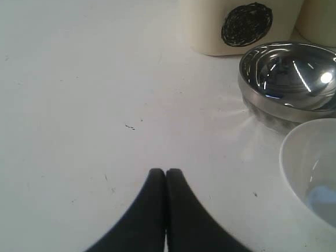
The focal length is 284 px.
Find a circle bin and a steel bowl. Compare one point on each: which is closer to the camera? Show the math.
Circle bin: pixel (238, 22), depth ≈ 34.9 cm
Steel bowl: pixel (292, 82), depth ≈ 31.2 cm
Depths: 31.2 < 34.9
Answer: steel bowl
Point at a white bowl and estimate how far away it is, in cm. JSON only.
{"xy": [318, 173], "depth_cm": 24.1}
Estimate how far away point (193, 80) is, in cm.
36.3
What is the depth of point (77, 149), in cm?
27.8
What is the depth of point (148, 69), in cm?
38.6
